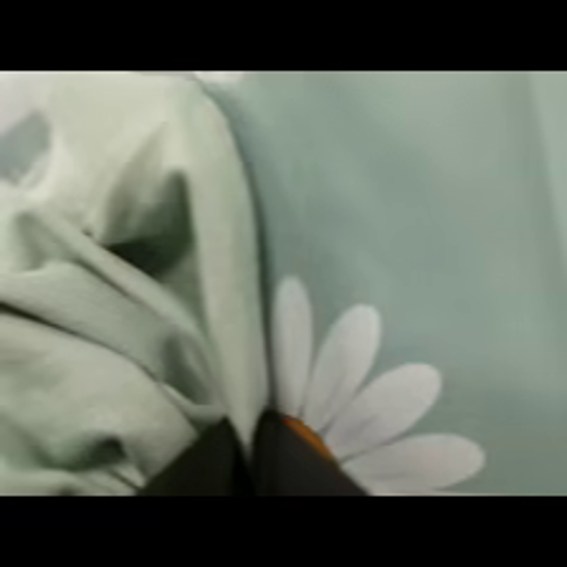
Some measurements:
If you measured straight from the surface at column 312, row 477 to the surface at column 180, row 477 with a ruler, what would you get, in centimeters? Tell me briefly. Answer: Roughly 3.2 centimeters in a straight line.
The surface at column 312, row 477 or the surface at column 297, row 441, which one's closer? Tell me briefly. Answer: The surface at column 312, row 477, it seems.
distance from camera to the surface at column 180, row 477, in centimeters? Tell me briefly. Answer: The surface at column 180, row 477 sits about 14.0 centimeters away.
